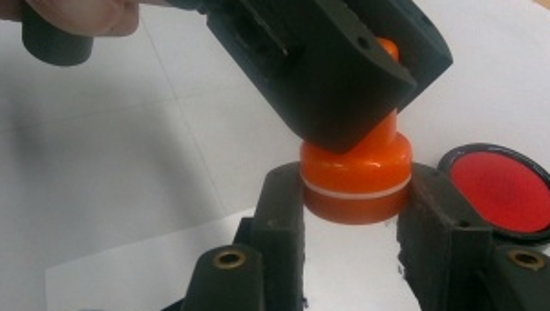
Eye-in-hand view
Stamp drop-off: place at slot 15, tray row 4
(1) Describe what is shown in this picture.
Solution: A dark gripper holds a glossy orange object with a white line around it, while another dark tool touches it from above and a red pad with a black rim lies to the right on a pale surface.
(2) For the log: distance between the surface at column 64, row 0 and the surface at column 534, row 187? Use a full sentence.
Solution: The surface at column 64, row 0 and the surface at column 534, row 187 sit about 8.7 inches from each other.
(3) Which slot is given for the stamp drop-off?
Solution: Slot 15
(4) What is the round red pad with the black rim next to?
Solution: The gripper's right jaw
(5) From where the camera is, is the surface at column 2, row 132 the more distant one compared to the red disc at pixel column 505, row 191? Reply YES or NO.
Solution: YES
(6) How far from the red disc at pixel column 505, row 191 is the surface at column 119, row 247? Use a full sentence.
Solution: From the surface at column 119, row 247 to the red disc at pixel column 505, row 191 it is 7.5 inches.
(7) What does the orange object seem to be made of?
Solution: Shiny plastic
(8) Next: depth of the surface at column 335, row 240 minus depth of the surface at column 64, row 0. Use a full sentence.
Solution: Behind the surface at column 64, row 0, at a greater camera distance, sits the surface at column 335, row 240, by 2.4 inches.
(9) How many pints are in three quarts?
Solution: Six pints
